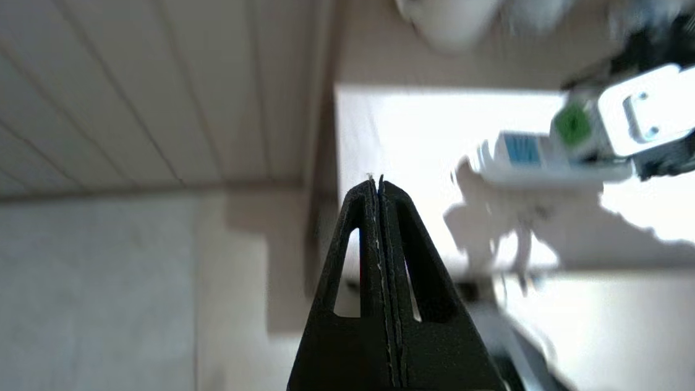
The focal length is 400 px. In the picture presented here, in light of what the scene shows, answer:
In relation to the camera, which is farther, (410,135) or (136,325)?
(136,325)

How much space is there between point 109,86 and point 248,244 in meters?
0.592

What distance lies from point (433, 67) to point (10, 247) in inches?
48.83

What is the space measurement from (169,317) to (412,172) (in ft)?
2.989

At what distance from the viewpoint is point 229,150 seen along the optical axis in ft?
3.207

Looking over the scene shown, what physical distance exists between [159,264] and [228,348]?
310 millimetres

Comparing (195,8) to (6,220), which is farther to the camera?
(6,220)

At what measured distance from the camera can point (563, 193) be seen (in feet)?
1.567

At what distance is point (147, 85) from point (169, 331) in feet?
2.193

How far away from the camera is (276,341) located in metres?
1.086

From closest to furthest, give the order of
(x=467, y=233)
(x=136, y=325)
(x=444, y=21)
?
1. (x=467, y=233)
2. (x=444, y=21)
3. (x=136, y=325)

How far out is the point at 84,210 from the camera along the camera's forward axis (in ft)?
3.804

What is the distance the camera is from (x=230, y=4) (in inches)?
22.47

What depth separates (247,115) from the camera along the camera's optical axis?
0.835 metres

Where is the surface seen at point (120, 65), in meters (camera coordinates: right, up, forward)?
(-0.384, 0.219, 0.676)

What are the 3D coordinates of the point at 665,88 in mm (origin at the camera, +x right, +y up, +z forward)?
(252, 85, 323)

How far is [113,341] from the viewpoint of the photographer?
1031 millimetres

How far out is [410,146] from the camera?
464mm

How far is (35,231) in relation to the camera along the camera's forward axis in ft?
3.667

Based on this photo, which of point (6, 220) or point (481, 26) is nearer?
point (481, 26)

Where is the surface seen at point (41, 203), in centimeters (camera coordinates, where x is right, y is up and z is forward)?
(-89.9, -2.5, 115.0)

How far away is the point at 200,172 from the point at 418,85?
0.759 metres

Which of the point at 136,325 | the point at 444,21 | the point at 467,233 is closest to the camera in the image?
the point at 467,233
